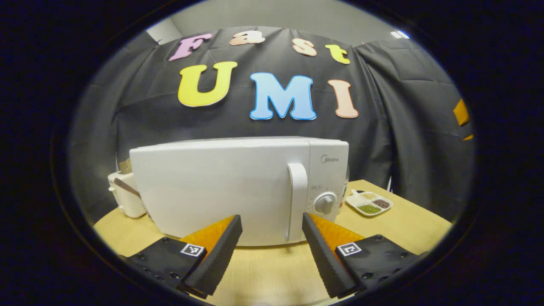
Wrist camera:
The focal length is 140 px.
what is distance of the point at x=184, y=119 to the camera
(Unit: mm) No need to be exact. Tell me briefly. Around 580 millimetres.
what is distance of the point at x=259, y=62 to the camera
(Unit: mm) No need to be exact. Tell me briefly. Around 637 millimetres.
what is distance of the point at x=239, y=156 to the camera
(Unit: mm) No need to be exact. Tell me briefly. Around 202 millimetres.
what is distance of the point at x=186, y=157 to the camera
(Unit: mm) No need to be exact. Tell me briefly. Around 191 millimetres.
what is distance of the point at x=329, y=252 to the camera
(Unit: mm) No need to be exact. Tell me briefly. Around 66 millimetres.
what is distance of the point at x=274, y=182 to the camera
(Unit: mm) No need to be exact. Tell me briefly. Around 216 millimetres.
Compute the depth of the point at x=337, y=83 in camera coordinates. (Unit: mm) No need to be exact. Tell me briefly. 724 millimetres or so.
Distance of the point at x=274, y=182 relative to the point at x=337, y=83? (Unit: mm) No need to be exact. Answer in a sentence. My estimate is 907 millimetres.
